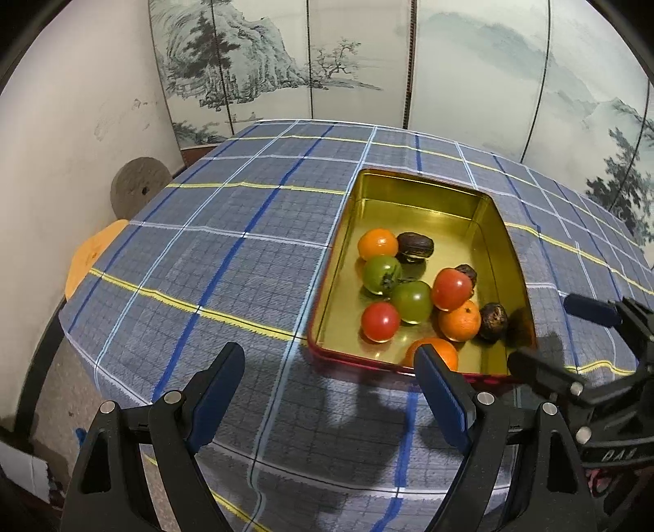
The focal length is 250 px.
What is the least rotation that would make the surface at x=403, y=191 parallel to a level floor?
89 degrees

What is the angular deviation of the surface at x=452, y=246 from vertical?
89 degrees

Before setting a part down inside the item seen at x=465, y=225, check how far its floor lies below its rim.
4.6 centimetres

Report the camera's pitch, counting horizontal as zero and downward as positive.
49 degrees

